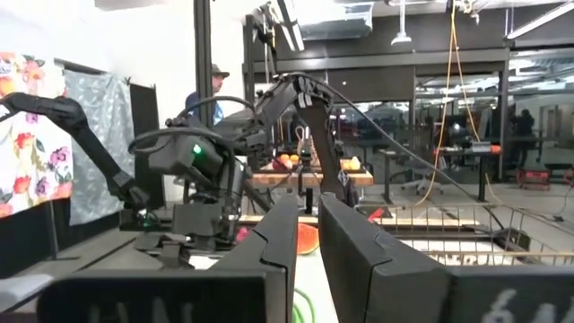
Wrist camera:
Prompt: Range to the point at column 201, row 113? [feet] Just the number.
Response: 2.6

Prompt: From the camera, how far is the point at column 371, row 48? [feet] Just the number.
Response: 15.5

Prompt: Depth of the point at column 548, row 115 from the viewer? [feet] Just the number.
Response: 13.3

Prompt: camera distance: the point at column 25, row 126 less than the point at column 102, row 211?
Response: yes

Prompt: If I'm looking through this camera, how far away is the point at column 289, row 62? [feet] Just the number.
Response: 16.7

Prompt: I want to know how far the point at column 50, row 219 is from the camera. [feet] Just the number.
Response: 9.2

